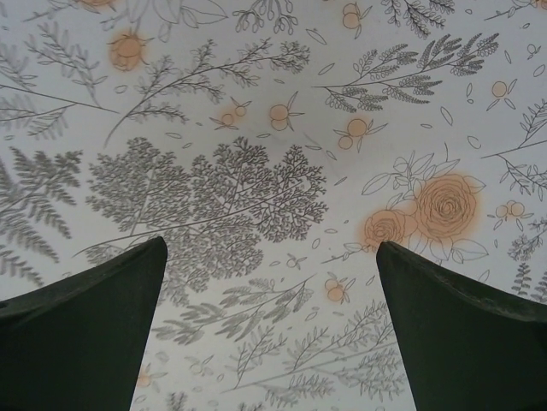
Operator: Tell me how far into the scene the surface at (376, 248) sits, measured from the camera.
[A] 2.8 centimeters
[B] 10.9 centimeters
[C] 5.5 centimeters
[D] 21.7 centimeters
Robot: [D] 21.7 centimeters
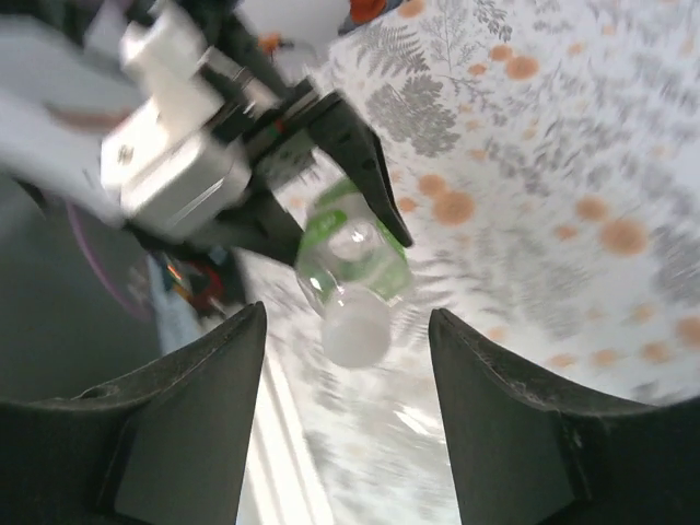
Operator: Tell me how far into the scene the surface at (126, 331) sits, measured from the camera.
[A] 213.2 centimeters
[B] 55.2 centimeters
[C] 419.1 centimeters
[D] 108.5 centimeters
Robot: [B] 55.2 centimeters
